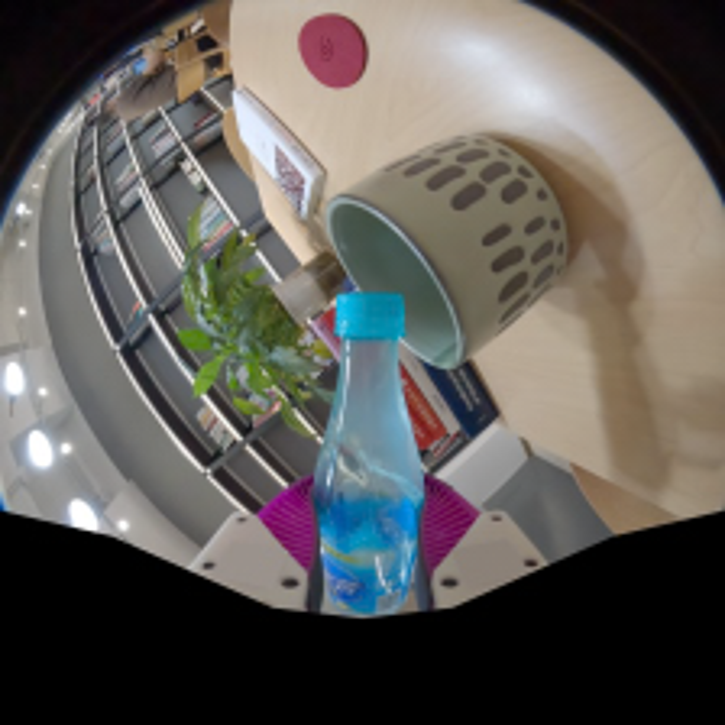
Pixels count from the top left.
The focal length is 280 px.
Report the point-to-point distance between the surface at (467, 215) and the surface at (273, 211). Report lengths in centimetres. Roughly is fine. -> 79 centimeters.
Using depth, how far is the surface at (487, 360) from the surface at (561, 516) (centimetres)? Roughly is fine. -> 207 centimeters.
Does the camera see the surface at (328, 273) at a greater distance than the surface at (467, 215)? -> Yes.
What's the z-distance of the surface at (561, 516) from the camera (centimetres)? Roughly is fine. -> 142 centimeters.
